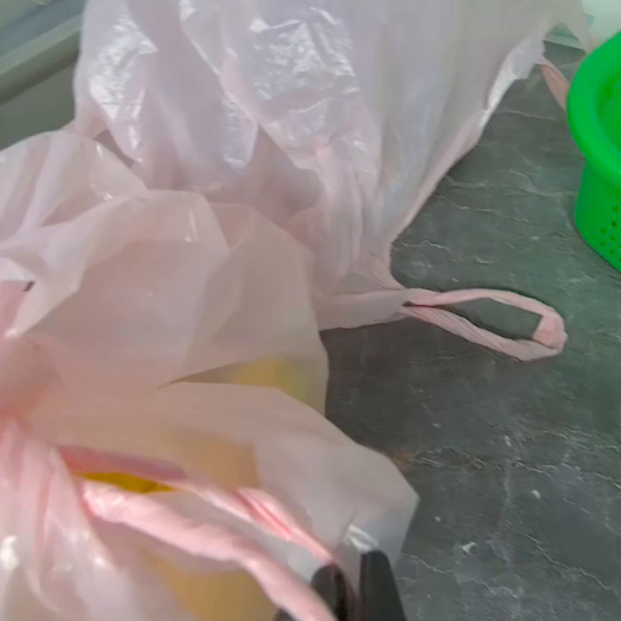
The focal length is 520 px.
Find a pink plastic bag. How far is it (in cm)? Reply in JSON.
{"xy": [321, 9], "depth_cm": 22.1}
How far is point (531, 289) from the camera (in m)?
0.352
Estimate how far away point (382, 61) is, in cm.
23.1
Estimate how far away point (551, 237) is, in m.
0.371
